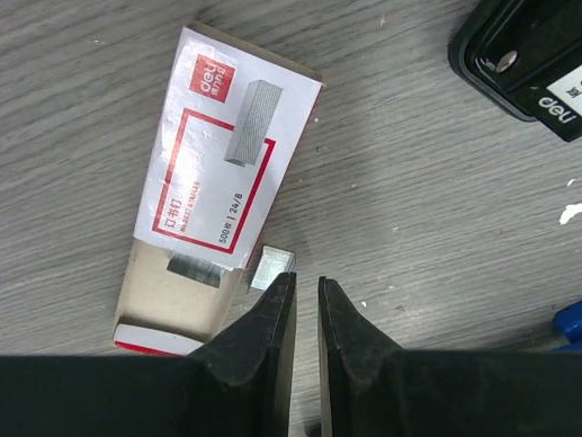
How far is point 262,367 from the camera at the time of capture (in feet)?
0.236

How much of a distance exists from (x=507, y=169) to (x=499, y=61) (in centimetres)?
4.4

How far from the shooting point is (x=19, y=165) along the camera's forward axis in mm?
146

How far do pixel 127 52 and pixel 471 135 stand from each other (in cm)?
10.5

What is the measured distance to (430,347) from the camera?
0.196m

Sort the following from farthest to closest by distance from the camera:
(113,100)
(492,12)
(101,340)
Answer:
(101,340) > (113,100) > (492,12)

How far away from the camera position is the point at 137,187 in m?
0.150

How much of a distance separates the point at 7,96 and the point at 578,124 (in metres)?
0.155

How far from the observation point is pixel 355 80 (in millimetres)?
130

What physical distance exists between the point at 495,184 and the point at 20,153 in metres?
0.155

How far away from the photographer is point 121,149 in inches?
5.61

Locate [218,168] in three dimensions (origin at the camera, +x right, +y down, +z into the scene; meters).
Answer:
(-0.021, -0.015, 0.132)

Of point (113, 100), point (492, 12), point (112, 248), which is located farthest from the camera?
point (112, 248)

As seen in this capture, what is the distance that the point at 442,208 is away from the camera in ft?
0.498

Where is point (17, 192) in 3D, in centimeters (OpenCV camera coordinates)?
(-9.2, -0.9, 15.1)

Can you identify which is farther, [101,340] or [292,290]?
[101,340]

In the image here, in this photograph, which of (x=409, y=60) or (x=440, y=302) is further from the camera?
(x=440, y=302)

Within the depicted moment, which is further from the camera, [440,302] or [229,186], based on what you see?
[440,302]

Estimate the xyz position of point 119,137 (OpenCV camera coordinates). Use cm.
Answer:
(-5.3, -2.5, 14.1)

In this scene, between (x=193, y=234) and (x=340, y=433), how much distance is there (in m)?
0.092

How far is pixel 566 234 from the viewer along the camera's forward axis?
0.157 meters

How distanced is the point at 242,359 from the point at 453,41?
0.103 metres

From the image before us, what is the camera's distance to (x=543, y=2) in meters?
0.101
